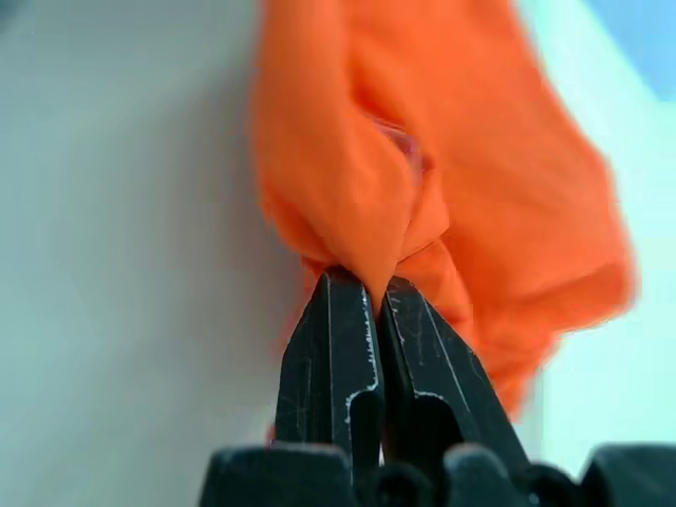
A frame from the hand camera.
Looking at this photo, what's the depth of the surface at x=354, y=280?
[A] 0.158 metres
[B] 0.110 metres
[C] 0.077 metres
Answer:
[C] 0.077 metres
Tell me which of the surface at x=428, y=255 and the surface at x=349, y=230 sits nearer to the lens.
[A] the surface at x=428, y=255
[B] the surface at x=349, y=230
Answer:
[B] the surface at x=349, y=230
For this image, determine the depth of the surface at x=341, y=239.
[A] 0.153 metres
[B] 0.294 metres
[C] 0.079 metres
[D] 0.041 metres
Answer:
[C] 0.079 metres
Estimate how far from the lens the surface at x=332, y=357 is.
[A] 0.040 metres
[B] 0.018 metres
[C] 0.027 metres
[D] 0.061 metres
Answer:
[D] 0.061 metres
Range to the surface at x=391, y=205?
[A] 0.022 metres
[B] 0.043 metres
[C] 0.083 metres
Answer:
[C] 0.083 metres
